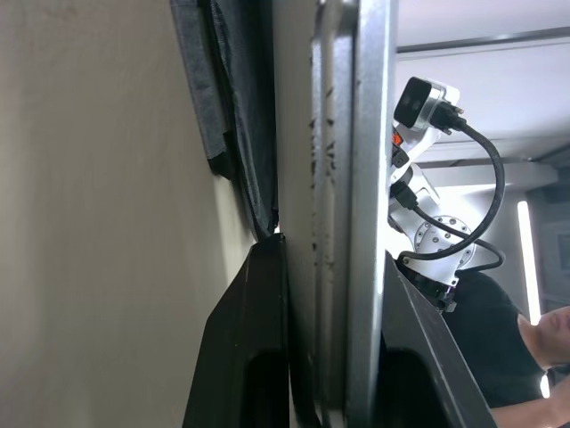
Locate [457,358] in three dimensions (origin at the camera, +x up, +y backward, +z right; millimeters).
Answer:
(-25, -60, 30)

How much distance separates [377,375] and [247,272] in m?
0.031

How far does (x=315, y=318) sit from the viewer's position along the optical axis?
5.8 cm

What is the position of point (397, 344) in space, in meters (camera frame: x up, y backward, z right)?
(-0.022, -0.059, 0.019)

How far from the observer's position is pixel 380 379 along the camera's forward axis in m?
0.061

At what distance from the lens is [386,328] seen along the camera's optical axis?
2.46 inches

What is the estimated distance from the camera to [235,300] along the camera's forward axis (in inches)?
2.67

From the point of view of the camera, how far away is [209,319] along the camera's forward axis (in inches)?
2.61

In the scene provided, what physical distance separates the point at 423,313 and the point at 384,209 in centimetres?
2.5

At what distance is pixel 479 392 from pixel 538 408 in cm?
102.6

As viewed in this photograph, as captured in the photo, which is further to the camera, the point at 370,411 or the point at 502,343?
the point at 502,343

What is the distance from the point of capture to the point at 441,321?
0.067 metres

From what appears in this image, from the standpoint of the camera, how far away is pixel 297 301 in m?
0.065

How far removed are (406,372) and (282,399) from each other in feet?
0.071

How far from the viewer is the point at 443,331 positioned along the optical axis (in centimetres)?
6.4

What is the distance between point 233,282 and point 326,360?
0.025 meters

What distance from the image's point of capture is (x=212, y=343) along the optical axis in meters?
0.062

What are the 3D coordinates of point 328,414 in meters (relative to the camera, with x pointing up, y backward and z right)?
(-0.035, -0.060, 0.008)

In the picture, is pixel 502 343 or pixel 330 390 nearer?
pixel 330 390
